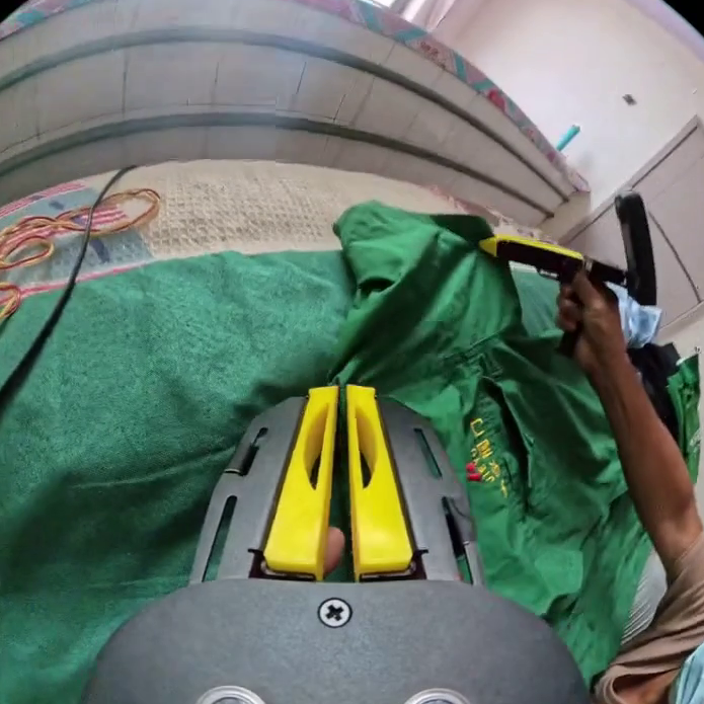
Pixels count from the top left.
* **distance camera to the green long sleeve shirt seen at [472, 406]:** 28 centimeters.
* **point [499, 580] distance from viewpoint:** 20 centimeters.
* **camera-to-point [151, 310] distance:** 20 centimeters.
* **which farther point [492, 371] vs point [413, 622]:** Point [492, 371].
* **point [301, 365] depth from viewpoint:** 23 centimeters.
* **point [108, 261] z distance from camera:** 22 centimeters.
